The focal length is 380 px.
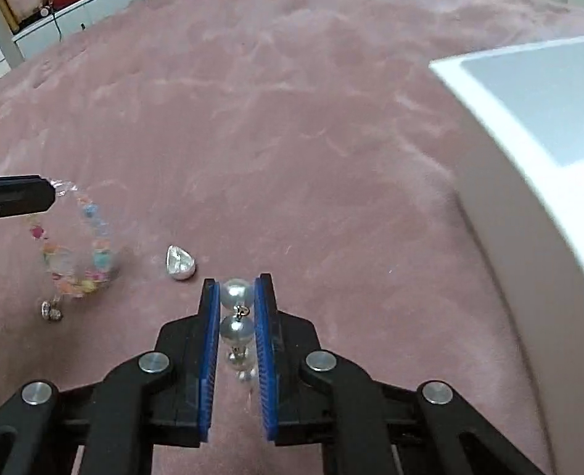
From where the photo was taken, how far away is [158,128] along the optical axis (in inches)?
13.53

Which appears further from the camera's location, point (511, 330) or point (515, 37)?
point (515, 37)

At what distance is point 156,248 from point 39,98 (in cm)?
39.6

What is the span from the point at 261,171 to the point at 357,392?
22.5cm

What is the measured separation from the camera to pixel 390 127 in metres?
0.283

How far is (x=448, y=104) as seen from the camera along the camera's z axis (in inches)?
11.28

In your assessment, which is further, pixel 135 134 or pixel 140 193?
pixel 135 134

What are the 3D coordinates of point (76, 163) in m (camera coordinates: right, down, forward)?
(-0.218, -0.072, 0.335)

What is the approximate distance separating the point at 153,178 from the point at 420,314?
9.16 inches

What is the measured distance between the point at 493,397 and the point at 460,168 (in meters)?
0.131

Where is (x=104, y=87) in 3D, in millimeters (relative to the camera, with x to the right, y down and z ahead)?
(-238, -190, 414)

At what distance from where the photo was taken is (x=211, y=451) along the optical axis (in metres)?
0.157

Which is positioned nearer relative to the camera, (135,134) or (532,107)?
(532,107)

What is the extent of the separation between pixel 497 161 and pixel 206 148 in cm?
23.7

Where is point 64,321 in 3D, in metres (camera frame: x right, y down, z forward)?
(-0.155, 0.063, 0.226)

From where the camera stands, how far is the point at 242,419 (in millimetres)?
166

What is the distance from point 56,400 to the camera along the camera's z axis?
0.196ft

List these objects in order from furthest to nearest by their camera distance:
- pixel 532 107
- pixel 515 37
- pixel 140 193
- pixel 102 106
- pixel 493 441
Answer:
pixel 102 106, pixel 515 37, pixel 140 193, pixel 532 107, pixel 493 441

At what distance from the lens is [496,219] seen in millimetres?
165

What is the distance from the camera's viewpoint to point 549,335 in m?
0.124

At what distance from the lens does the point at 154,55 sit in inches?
17.43

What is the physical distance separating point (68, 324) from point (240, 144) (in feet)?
0.639

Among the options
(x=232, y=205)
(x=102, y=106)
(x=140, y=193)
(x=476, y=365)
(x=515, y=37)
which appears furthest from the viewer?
(x=102, y=106)
